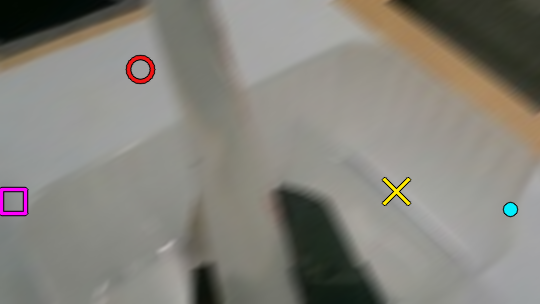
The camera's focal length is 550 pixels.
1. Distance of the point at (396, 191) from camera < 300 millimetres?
No.
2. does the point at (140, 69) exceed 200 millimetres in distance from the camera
Yes.
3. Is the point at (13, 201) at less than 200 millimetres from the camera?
No.
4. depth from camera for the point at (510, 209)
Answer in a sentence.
I'd say 305 millimetres.
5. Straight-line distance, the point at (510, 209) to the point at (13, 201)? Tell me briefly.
Roughly 309 millimetres.
